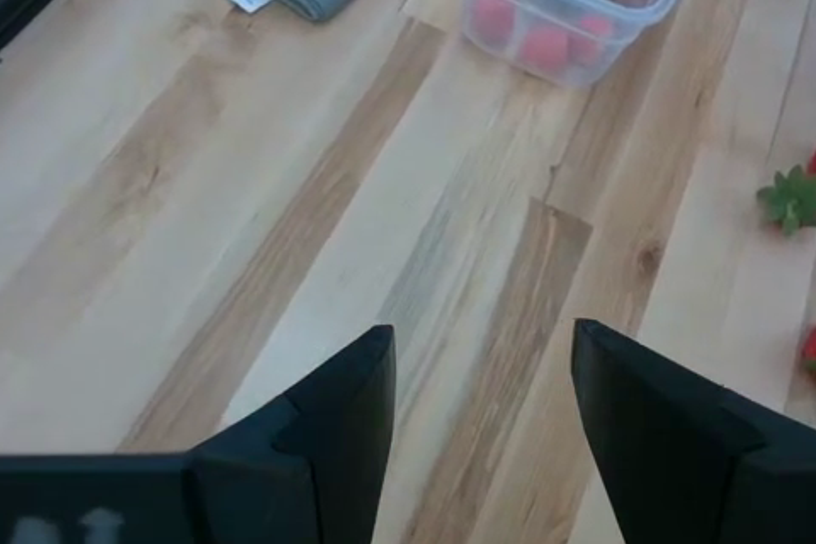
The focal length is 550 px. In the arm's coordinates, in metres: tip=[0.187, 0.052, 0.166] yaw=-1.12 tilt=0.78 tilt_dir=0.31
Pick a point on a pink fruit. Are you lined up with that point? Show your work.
Pink fruit: pixel (544, 50)
Going straight down, the gripper lands at: (406, 434)
Offset right in the image ≈ 0.075 m
Offset up in the image ≈ 0.212 m
Image right, in the arm's axes = (cos(yaw), sin(yaw)) = (cos(-1.12), sin(-1.12)) = (0.436, -0.900)
Image up, in the arm's axes = (-sin(yaw), cos(yaw)) = (0.900, 0.436)
Move = offset right × image right + offset up × image up = 0.075 × (0.436, -0.900) + 0.212 × (0.900, 0.436) = (0.224, 0.025) m
Target = tip + move = (0.187, 0.052) + (0.224, 0.025) = (0.411, 0.077) m
Distance to move = √(0.224² + 0.025²) = 0.225 m
Lined up (within 0.02 m)? 0.225 ≥ 0.02, so no
